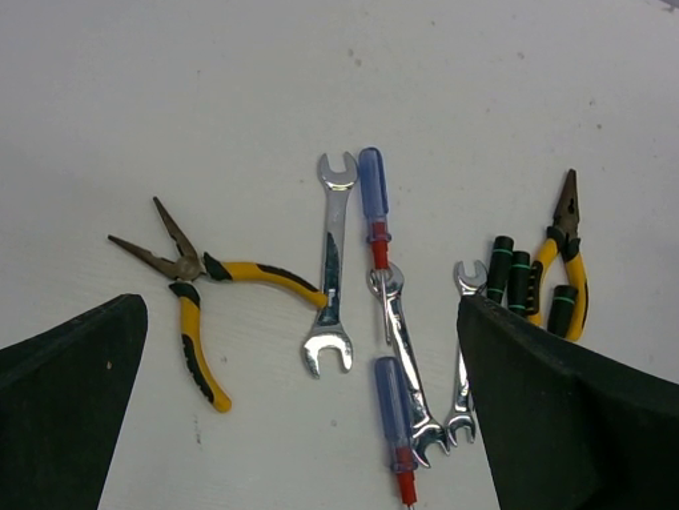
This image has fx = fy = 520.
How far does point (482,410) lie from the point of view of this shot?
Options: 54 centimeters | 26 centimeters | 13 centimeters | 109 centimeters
13 centimeters
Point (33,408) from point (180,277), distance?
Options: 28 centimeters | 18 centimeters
28 centimeters
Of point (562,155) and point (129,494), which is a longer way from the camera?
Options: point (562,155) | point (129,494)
point (562,155)
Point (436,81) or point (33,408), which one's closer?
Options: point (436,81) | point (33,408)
point (33,408)
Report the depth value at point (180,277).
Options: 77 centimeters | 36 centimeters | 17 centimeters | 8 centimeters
36 centimeters
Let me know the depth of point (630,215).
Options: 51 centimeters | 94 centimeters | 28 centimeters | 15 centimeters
51 centimeters
